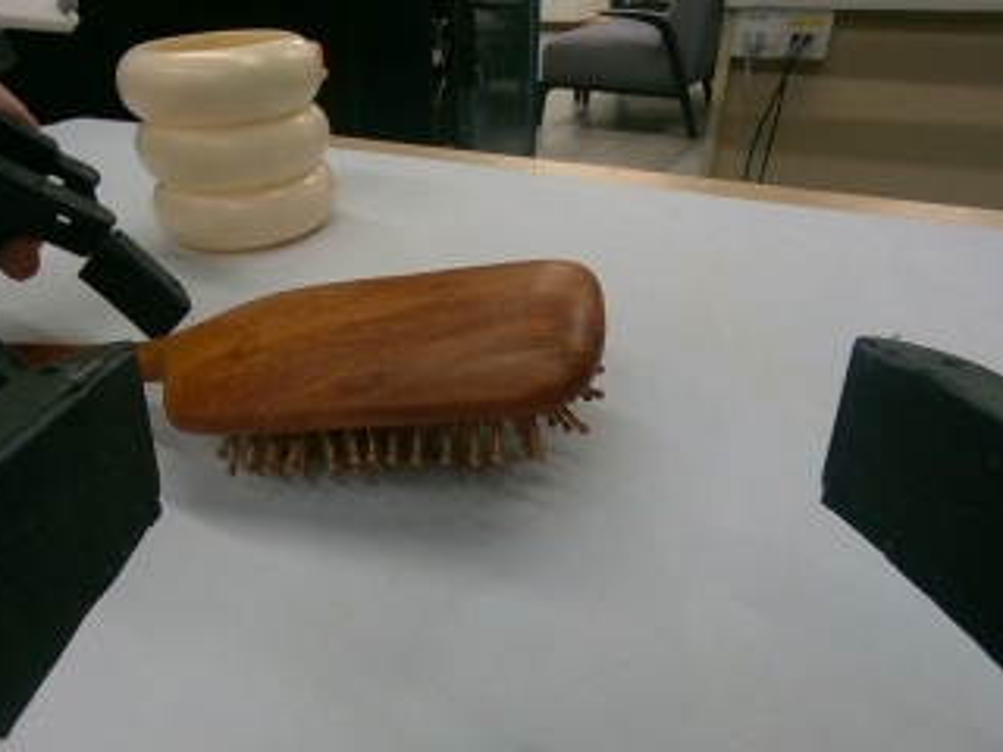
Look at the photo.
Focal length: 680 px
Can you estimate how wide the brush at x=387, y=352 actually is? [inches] Roughly 2.3in.
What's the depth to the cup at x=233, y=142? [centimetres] Maybe 33.5cm.
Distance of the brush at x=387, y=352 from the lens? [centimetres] 18.1cm from the camera.
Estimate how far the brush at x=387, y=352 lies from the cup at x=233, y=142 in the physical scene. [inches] Best guess: 8.2in.
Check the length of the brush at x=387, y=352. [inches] Somewhere around 4.8in.
